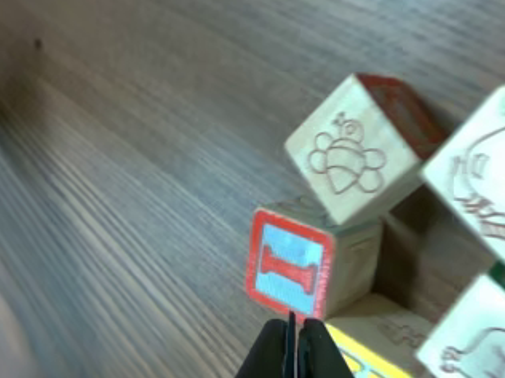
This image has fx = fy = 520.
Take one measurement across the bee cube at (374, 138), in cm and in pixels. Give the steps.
True span ≈ 3.9 cm
Opposite edges: (312, 185), (421, 104)
Span in pixels = sqrt((421 - 312)^2 + (185 - 104)^2) = 136 px
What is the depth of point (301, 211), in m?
0.157
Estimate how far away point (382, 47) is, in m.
0.161
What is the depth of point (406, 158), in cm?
12.7
